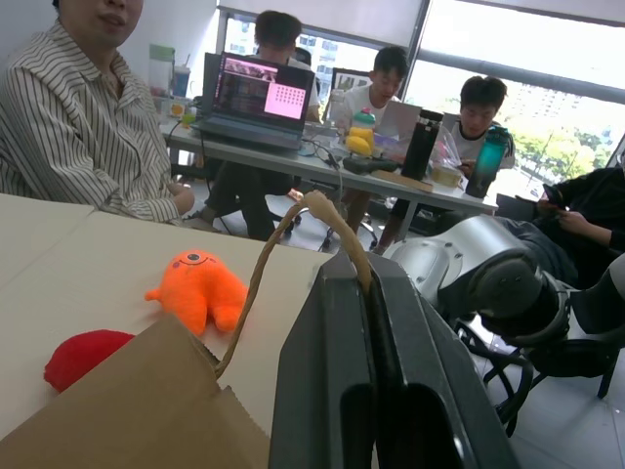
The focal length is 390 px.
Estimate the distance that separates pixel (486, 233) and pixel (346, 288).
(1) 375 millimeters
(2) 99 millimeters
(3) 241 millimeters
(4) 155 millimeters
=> (3)
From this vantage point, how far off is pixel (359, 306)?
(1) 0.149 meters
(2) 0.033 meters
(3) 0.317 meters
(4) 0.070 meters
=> (4)
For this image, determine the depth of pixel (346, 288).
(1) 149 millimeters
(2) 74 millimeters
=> (2)
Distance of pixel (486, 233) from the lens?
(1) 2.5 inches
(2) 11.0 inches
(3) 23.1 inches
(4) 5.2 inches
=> (2)
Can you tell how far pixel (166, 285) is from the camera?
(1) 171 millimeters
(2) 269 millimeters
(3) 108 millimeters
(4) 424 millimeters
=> (4)
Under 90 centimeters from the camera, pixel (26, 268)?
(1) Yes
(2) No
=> (1)
